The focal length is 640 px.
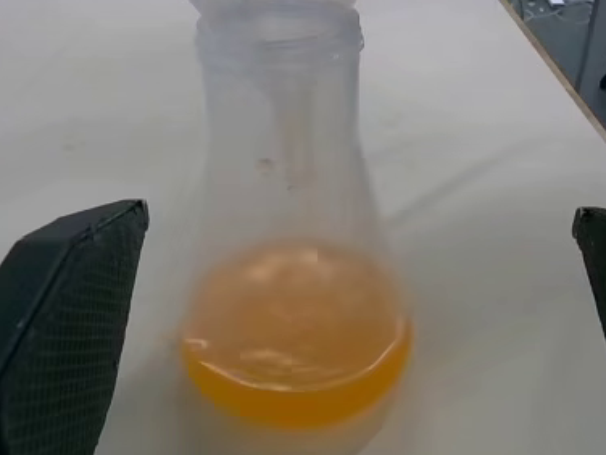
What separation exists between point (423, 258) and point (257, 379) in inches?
3.58

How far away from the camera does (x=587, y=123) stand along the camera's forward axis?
1.238 feet

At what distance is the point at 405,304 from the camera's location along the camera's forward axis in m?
0.239

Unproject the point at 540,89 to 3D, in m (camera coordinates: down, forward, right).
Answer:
(-0.092, 0.416, 0.158)

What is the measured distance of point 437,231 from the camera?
28.3 cm

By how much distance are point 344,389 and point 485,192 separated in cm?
14.9

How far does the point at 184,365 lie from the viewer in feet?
0.733

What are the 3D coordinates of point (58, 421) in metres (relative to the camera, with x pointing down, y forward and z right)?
(0.021, 0.070, -0.026)

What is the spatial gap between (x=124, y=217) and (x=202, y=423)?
0.427 feet

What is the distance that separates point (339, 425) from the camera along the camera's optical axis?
8.10 inches

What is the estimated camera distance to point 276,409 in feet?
0.677

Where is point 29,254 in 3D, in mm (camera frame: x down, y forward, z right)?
(3, 74, -31)

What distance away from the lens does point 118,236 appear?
0.090 meters

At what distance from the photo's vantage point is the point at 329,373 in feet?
0.699

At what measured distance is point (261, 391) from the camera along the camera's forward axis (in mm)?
208

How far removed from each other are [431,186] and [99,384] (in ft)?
0.841
